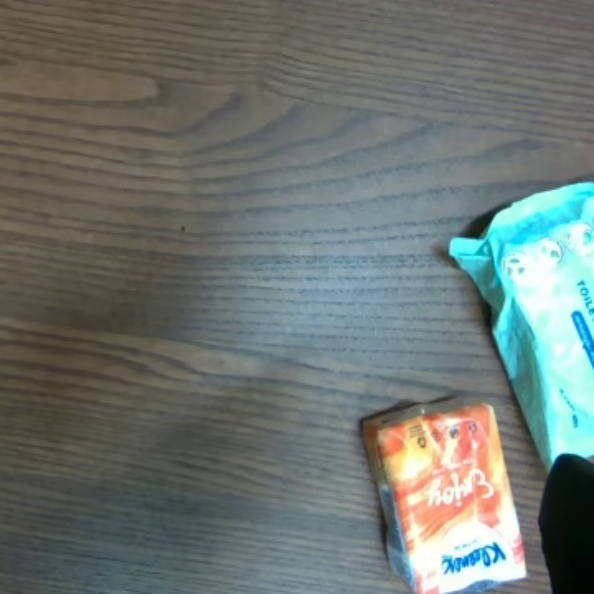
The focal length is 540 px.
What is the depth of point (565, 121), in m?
0.26
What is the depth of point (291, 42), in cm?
25.9
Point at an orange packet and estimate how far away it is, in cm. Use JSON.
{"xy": [433, 443], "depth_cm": 22.8}
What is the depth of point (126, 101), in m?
0.26
